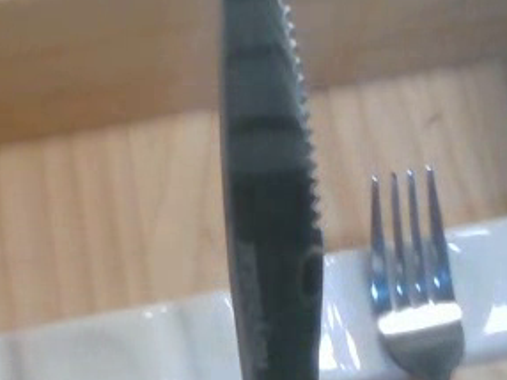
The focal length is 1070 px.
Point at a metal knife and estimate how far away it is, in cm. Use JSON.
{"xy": [265, 126], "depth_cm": 15.1}
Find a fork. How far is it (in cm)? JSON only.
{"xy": [419, 313], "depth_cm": 35.0}
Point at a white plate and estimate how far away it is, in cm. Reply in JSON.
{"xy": [130, 375], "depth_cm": 35.8}
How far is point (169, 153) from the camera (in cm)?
39.8
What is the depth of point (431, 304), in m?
0.350
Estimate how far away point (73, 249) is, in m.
0.390
